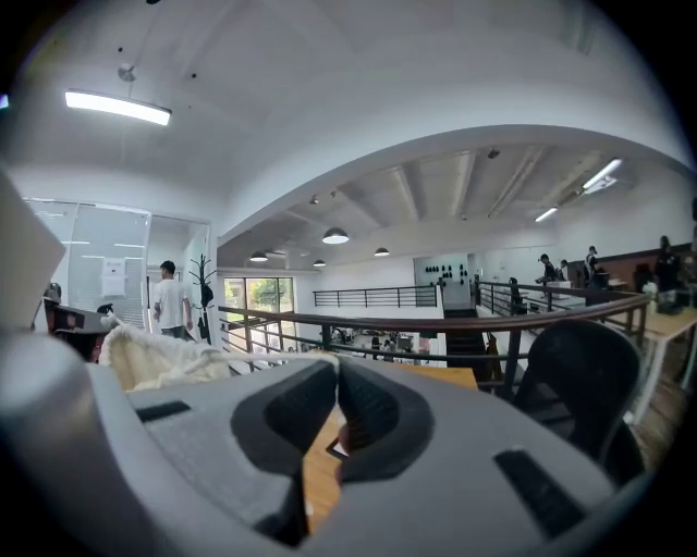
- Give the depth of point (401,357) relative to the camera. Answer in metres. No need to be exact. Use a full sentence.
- Point (401,357) lies at roughly 1.0 m from the camera.
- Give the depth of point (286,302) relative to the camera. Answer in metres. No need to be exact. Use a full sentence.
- Point (286,302) lies at roughly 7.9 m from the camera.
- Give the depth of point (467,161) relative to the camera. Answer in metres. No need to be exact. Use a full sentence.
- Point (467,161) lies at roughly 2.5 m from the camera.
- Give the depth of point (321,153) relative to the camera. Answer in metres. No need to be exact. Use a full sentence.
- Point (321,153) lies at roughly 1.2 m from the camera.
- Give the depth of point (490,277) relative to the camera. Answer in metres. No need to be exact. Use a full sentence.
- Point (490,277) lies at roughly 5.3 m from the camera.
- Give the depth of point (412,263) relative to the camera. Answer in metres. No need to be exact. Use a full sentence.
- Point (412,263) lies at roughly 6.6 m from the camera.
